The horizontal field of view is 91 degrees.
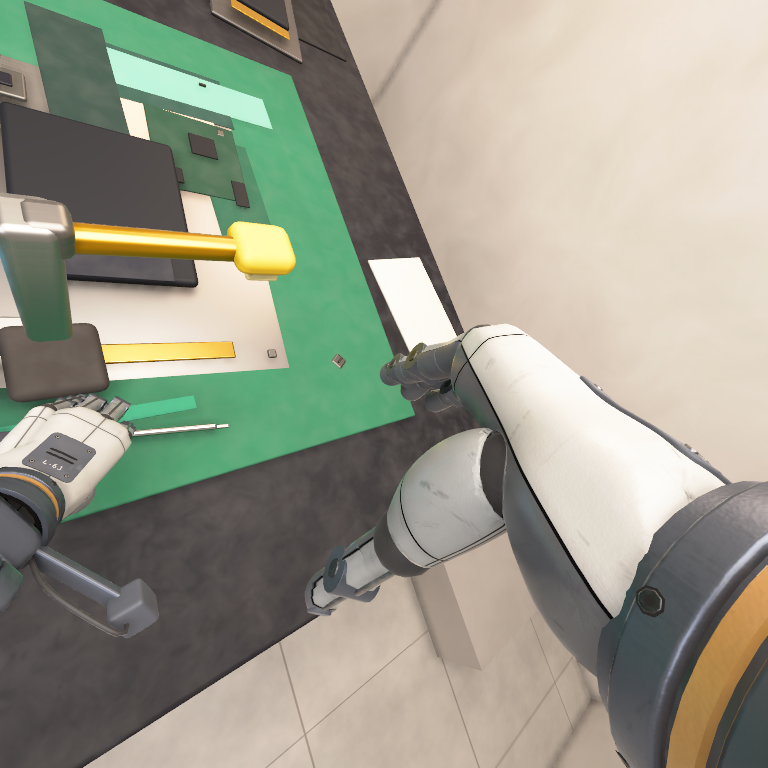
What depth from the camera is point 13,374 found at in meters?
0.405

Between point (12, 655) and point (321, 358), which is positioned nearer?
point (12, 655)

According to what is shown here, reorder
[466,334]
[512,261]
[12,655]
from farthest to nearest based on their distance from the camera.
[512,261]
[12,655]
[466,334]

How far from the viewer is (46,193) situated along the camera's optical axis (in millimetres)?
504

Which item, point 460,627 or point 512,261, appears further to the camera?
point 512,261

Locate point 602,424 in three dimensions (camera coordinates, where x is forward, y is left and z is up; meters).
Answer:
(0.081, -0.047, -0.009)

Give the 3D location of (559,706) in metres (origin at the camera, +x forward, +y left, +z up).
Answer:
(1.682, -0.784, -1.440)

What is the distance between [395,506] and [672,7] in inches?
75.03

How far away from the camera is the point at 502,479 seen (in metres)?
0.092

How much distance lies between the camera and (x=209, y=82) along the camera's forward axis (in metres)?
0.756

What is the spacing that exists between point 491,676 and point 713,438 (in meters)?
1.244

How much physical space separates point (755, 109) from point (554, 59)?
29.15 inches

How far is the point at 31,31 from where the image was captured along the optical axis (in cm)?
58.2

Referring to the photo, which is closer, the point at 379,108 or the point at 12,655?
the point at 12,655

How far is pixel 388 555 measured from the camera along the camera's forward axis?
11.7 centimetres

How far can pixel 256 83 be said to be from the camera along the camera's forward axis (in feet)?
2.748

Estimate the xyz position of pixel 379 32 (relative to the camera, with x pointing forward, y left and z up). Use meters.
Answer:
(1.893, 0.023, 1.766)

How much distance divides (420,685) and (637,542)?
1.663 meters

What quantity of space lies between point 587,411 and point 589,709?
2430 mm

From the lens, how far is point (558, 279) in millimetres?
1616

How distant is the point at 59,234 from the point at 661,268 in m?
1.655

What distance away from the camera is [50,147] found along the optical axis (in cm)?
52.6

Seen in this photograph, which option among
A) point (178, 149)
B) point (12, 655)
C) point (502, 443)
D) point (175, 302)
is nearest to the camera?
point (502, 443)
